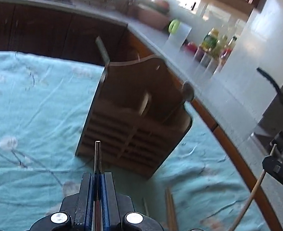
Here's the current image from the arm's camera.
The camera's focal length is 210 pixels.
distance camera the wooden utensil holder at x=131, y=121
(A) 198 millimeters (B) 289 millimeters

B

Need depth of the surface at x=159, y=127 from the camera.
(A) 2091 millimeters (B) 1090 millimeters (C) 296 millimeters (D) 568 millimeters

C

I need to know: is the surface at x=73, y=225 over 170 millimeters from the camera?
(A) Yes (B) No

B

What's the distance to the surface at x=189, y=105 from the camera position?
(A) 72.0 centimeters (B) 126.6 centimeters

A

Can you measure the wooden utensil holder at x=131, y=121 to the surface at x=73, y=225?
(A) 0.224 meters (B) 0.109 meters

A

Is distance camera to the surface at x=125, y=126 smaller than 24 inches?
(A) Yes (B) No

A

